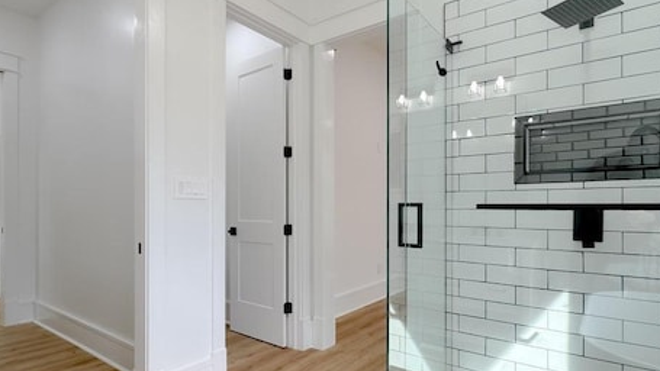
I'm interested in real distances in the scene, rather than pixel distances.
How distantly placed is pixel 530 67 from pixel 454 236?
103 cm

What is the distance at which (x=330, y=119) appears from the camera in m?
3.03

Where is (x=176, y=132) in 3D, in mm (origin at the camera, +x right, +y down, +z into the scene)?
(-844, -286, 2129)

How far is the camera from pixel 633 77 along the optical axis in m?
1.76

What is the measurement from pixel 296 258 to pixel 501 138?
5.53ft

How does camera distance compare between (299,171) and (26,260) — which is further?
(26,260)

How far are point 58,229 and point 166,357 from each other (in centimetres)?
206

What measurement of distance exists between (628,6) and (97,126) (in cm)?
336

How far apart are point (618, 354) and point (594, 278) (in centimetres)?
37

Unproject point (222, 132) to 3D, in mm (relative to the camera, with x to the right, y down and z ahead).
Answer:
(-658, -320, 2375)

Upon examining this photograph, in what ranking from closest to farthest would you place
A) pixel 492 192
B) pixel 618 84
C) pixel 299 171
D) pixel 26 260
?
pixel 618 84
pixel 492 192
pixel 299 171
pixel 26 260

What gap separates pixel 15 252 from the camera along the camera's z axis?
357 cm

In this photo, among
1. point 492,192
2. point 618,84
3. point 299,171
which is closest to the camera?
point 618,84

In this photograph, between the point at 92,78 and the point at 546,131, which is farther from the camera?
the point at 92,78

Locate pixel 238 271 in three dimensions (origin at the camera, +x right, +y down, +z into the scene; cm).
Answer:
(-80, 77, 330)

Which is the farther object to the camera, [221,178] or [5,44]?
[5,44]

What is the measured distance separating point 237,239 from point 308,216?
0.80m

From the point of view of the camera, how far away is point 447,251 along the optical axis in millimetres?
2251

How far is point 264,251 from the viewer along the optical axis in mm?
3094

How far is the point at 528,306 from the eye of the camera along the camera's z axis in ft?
6.52

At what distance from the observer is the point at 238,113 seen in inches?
134

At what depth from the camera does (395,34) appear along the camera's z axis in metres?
1.91

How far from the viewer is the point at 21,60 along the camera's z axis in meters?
3.67
